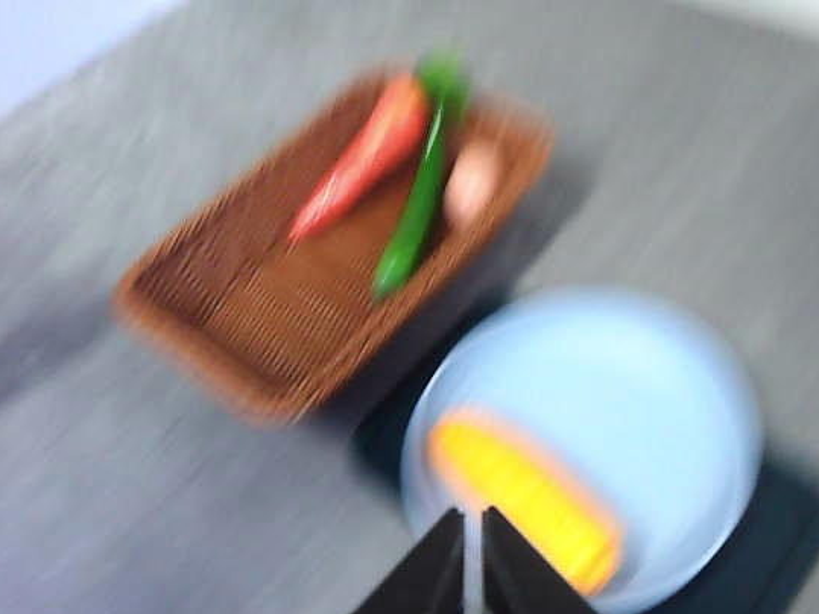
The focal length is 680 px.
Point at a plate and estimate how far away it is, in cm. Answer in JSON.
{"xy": [672, 395], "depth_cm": 43.4}
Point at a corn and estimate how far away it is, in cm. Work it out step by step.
Location: (526, 500)
Endpoints: (435, 425), (619, 564)
Size in the image = sqrt((619 - 435)^2 + (564 - 425)^2) = 231 px
Physical size: about 13.2 cm
Distance from the camera = focal length * physical size / size in the image = 680 * 13.2 / 231 = 38.9 cm
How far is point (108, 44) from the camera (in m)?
0.788
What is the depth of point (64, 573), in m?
0.427
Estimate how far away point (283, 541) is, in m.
0.420
